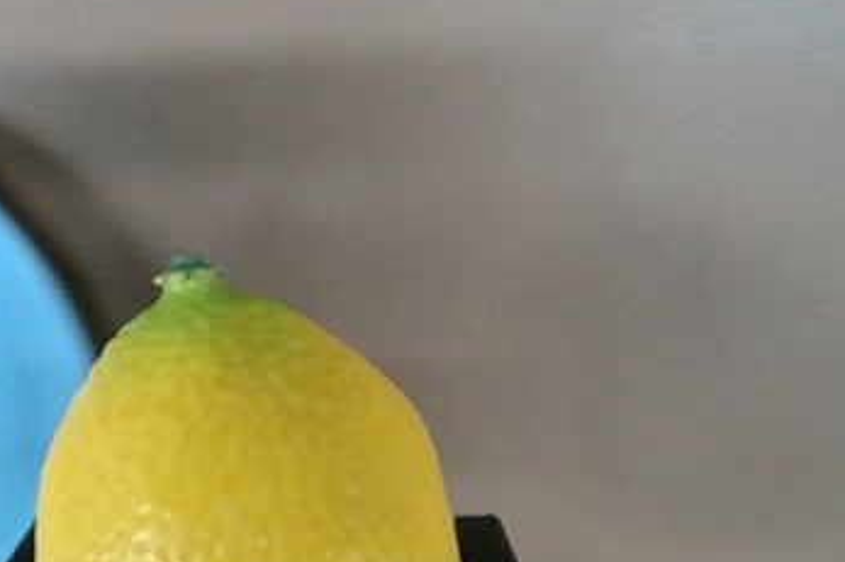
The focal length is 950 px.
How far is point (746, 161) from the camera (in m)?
0.228
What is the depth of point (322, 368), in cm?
13.3
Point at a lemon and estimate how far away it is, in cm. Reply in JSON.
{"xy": [247, 560], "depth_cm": 11.3}
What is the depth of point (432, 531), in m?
0.127
